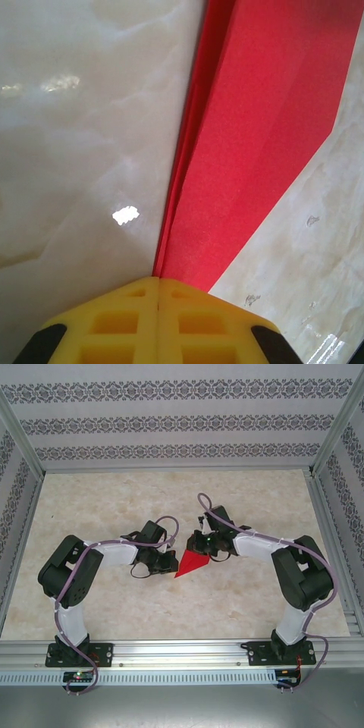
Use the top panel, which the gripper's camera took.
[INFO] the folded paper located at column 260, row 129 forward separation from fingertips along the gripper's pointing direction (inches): 1.4
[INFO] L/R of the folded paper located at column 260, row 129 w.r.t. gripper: right
